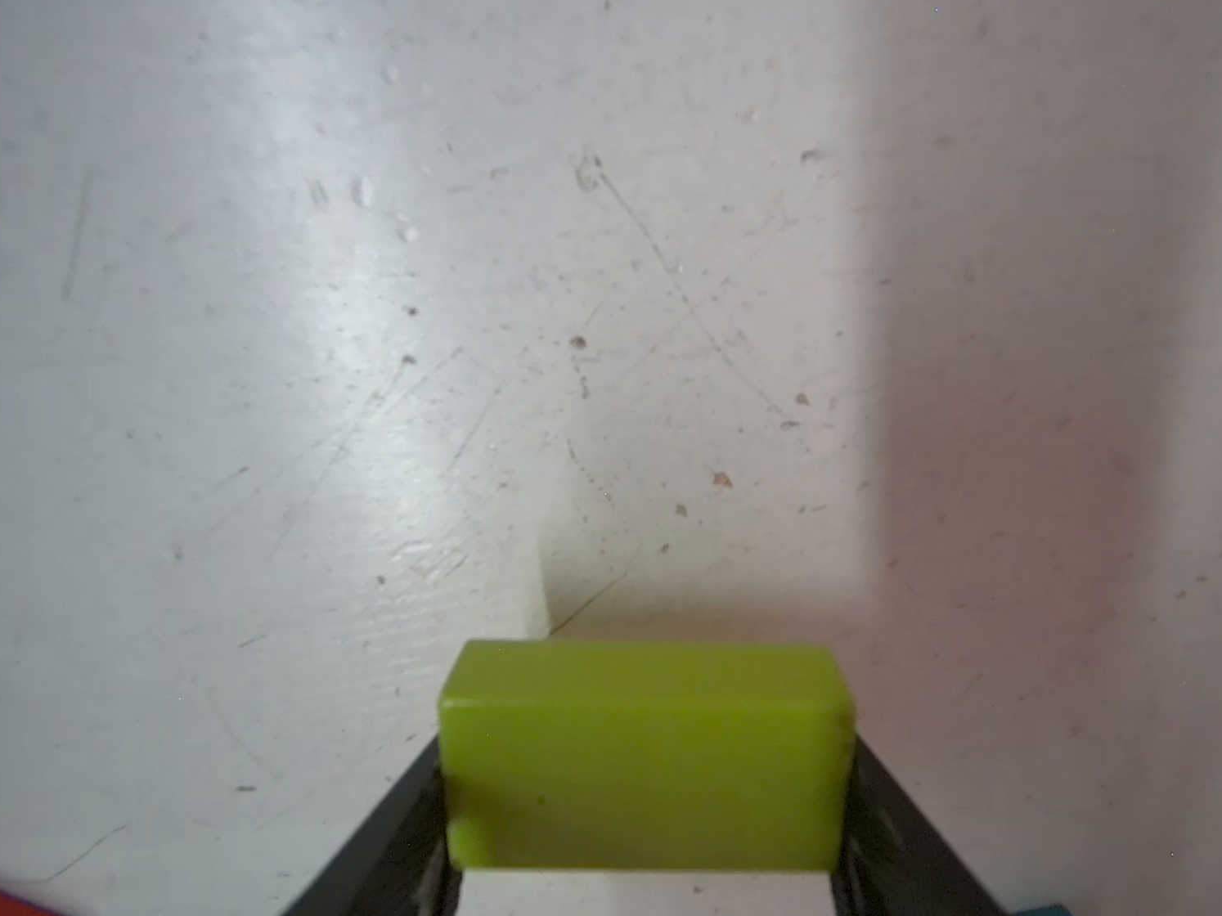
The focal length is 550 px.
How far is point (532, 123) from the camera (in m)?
0.086
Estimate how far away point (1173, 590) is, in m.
0.118
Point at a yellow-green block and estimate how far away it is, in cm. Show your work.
Position in the image: (625, 756)
Endpoints: (441, 754), (850, 757)
Span in pixels = √((850 - 441)² + (757 - 754)²) = 409 px
Real span ≈ 6.0 cm
Distance from the camera = focal length · real span / span in pixels = 550 · 6.0 / 409 = 8.1 cm
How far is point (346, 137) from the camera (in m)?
0.086
